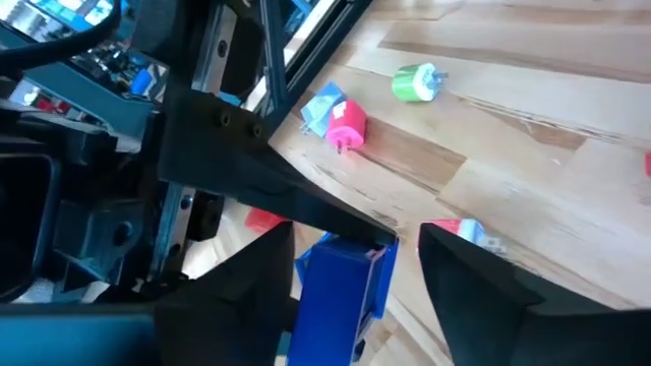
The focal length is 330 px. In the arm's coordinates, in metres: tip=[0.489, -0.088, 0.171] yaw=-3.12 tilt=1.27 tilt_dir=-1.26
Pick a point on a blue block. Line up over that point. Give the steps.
Blue block: at (341, 296)
Where the gripper would land: (357, 243)
Gap right in the picture ≈ 0.000 m
Gap up in the picture ≈ -0.022 m
Picture right, in the arm's axes = (cos(yaw), sin(yaw)) = (cos(-3.12), sin(-3.12)) = (-1.000, -0.022)
Picture up, in the arm's axes = (-sin(yaw), cos(yaw)) = (0.022, -1.000)
Move = gap right × picture right + gap up × picture up = 0.000 × (-1.000, -0.022) + (-0.022) × (0.022, -1.000) = (0.000, 0.022) m
Goal = tip + move = (0.489, -0.088) + (0.000, 0.022) = (0.489, -0.066) m
Length of the move = √(0.000² + 0.022²) = 0.022 m
Lined up to begin with (within 0.02 m)? 0.022 ≥ 0.02, so no
